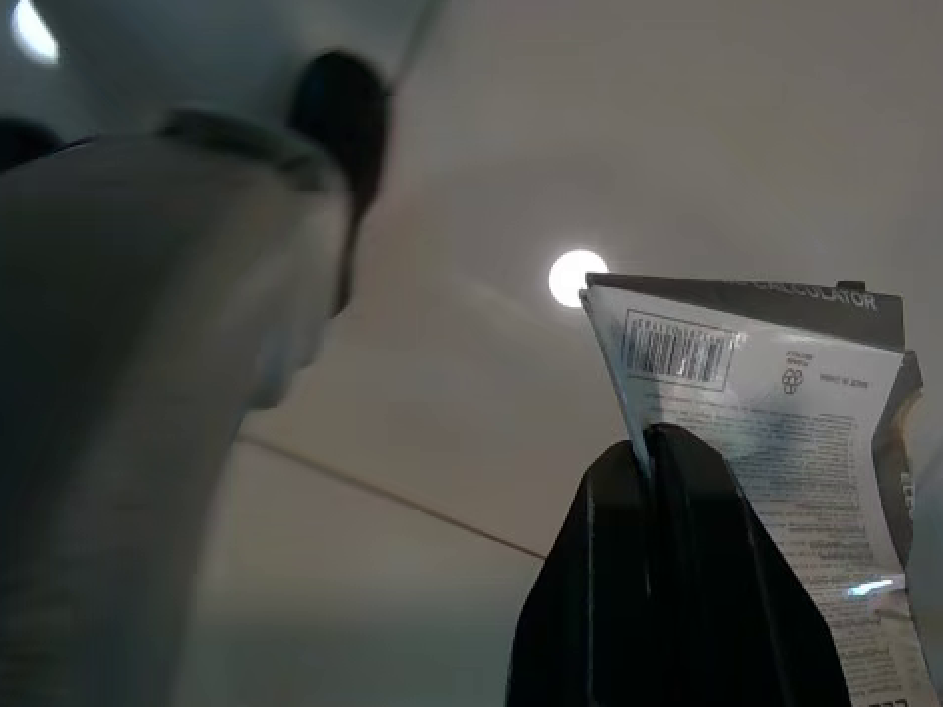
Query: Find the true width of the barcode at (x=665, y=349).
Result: 0.010 meters
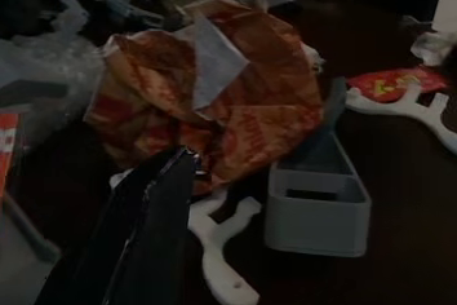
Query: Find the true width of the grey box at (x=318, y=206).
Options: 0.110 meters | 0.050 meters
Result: 0.050 meters
